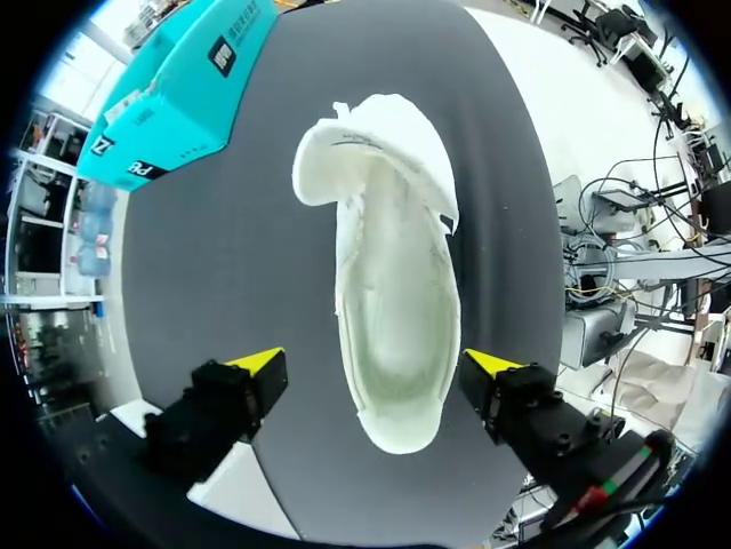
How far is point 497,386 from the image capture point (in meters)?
0.066

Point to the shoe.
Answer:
[394, 286]

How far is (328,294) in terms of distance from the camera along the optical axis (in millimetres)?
235

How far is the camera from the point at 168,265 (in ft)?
0.836

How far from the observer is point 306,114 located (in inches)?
9.62

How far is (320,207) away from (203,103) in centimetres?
20.7

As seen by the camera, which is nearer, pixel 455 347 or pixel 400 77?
pixel 455 347

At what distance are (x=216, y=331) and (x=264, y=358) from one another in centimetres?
21.8

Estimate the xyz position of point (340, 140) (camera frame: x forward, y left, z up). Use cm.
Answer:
(8.1, 1.1, 4.8)

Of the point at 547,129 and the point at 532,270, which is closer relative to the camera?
the point at 532,270

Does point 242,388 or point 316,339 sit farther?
point 316,339

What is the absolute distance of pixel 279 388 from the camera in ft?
0.303

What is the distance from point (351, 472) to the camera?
8.90 inches

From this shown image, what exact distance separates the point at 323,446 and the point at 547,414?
0.902 feet

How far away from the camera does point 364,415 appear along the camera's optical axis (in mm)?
132

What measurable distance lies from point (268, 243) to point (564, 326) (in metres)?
1.047

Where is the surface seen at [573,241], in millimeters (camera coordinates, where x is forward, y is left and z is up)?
(720, -830, 110)

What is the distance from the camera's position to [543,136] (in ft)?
3.013
